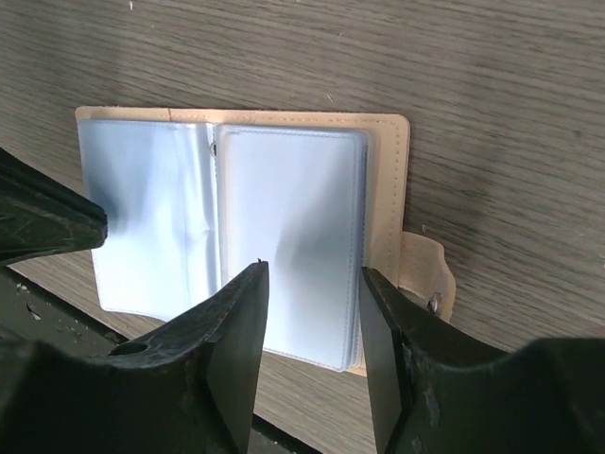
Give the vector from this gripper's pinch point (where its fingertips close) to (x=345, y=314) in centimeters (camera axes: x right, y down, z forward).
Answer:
(1.4, 1.7, 1.0)

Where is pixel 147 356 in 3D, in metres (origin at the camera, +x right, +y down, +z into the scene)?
(-0.026, 0.021, 0.069)

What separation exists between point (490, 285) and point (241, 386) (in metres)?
0.090

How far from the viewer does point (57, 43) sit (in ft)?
0.655

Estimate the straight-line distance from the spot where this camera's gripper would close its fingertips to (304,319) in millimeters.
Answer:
28

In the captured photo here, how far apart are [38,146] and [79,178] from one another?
0.033m

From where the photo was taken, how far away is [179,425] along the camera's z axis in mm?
61

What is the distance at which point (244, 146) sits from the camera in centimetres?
15.9

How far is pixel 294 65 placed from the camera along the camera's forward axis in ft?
0.490

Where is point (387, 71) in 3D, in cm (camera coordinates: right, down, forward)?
(2.8, -5.2, 13.6)

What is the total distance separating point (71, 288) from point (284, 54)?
0.630 ft

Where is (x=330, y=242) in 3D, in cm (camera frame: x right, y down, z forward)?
(1.1, 0.6, 15.4)

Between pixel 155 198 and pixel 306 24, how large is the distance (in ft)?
0.323

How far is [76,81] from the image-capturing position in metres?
0.201

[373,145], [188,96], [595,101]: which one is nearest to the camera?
[595,101]

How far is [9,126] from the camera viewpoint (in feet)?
0.762

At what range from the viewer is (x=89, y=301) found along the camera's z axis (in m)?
0.243

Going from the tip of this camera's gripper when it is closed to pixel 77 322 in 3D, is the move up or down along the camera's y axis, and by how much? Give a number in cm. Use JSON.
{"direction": "down", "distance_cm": 4.1}

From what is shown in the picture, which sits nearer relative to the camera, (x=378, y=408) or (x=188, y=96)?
(x=378, y=408)

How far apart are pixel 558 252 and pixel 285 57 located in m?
0.115

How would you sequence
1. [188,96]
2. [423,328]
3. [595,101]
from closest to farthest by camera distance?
[423,328], [595,101], [188,96]

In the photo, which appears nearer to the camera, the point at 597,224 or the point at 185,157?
the point at 597,224

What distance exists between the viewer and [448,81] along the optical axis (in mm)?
128

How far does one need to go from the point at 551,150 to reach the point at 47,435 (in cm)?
13.5

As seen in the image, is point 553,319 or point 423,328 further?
point 553,319

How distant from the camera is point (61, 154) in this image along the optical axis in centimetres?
21.9

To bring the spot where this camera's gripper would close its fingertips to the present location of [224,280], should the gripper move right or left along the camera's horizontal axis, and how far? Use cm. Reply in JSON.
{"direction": "left", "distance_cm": 3.7}
